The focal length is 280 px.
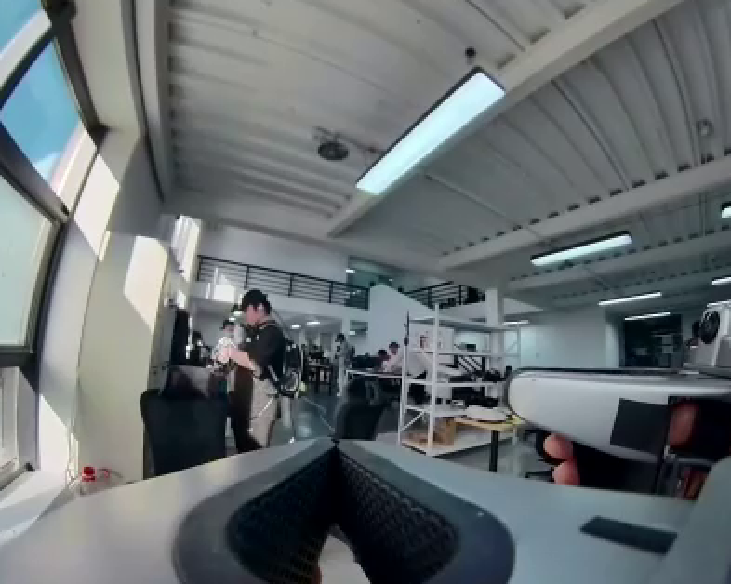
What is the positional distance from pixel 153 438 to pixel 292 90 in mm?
2085

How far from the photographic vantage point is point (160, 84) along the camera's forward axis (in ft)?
3.780

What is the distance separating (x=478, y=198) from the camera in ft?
8.318

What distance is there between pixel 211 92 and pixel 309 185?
1202mm

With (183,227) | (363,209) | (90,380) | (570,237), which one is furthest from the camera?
(183,227)

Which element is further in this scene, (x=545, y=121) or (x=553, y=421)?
(x=545, y=121)

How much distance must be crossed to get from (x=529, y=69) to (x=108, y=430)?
2913 mm

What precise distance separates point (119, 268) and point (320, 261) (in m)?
4.017

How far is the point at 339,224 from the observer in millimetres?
2859

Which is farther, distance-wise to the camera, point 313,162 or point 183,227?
point 183,227

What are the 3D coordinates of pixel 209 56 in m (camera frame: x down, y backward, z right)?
(-1.348, -1.166, -0.831)

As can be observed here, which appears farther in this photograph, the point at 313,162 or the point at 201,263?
the point at 201,263

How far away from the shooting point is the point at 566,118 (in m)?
1.520

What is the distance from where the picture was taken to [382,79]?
142.3cm

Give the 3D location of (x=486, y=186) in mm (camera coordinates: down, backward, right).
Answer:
(-942, -2397, 1096)

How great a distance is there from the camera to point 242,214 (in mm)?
2650

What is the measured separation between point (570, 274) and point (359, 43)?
13.645ft

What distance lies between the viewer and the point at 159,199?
2.167 meters

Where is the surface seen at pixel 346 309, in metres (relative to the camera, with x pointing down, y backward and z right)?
(0.317, -5.009, -0.329)

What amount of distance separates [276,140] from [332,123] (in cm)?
46.0

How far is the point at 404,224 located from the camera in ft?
10.470

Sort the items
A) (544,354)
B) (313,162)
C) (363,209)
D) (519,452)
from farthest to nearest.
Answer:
(544,354), (519,452), (363,209), (313,162)

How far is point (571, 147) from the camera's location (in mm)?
1770
